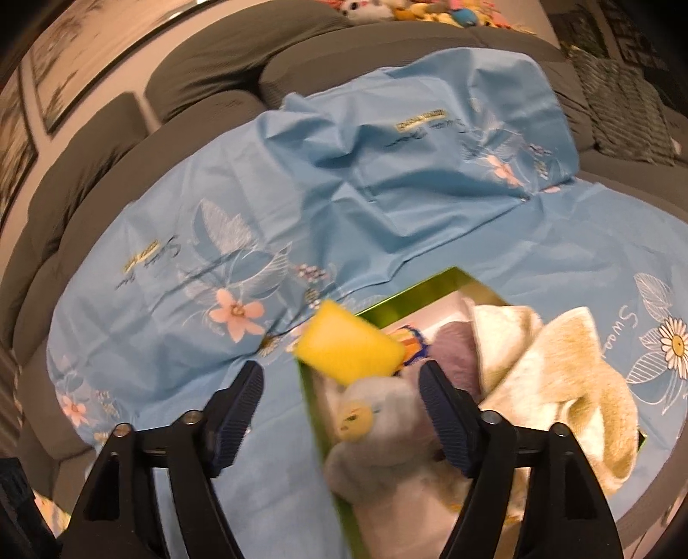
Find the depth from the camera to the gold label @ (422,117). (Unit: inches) 13.1 in.
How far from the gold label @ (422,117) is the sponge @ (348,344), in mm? 354 mm.
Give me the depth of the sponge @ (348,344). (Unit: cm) 23.3 cm.
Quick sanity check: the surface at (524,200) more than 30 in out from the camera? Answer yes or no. No.
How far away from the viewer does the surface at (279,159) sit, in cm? 34.7 cm.
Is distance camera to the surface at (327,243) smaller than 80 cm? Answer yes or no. Yes.
